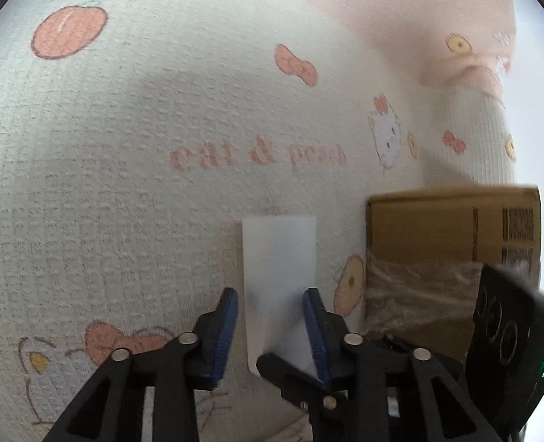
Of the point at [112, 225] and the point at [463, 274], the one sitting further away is the point at [463, 274].
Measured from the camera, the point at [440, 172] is 0.40 meters away.
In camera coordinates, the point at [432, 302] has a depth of 0.18 meters.
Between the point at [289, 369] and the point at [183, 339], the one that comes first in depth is the point at [183, 339].
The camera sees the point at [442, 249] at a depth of 0.18 meters.
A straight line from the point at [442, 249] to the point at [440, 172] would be 0.32 meters long.
